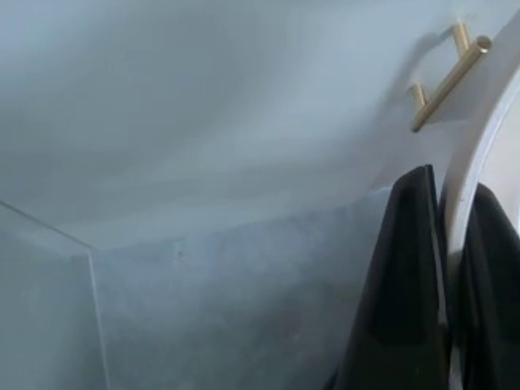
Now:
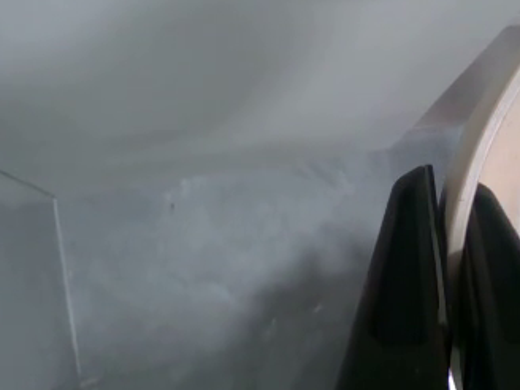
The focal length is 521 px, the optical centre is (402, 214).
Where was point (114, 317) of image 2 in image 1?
[134, 343]
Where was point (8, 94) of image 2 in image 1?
[79, 202]
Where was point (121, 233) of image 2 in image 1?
[139, 275]
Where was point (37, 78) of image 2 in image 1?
[98, 194]
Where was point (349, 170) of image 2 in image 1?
[324, 219]
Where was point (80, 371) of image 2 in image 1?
[107, 386]
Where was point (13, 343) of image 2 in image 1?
[63, 364]
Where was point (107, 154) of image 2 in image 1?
[134, 225]
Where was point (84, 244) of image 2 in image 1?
[111, 285]
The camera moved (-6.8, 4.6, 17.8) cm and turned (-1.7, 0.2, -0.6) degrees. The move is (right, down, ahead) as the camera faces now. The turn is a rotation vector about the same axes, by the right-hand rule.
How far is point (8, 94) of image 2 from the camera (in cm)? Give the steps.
Same point in image 1: (79, 202)
Lens distortion: small
With the camera's turn undone = (79, 202) rotated by (1.7, -0.2, 0.6) degrees = (76, 183)
Parallax in y = 183 - 94 = 89 px
Pixels from centre = 183 - 214 = -31 px
Depth = (focal length * move down - pixels from centre * move ahead) / parallax = (521 * 4.6 - (-31) * 17.8) / 89 = (2396.6 - (-551.8)) / 89 = 2948.4 / 89 = 33.1 cm
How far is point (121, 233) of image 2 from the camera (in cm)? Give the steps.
Same point in image 1: (139, 275)
Lens distortion: small
With the camera's turn undone = (139, 275) rotated by (1.7, -0.2, 0.6) degrees = (137, 257)
Parallax in y = 257 - 233 = 24 px
Pixels from centre = 257 - 214 = 43 px
Depth = (focal length * move down - pixels from centre * move ahead) / parallax = (521 * 4.6 - 43 * 17.8) / 24 = (2396.6 - 765.4) / 24 = 1631.2 / 24 = 68.0 cm
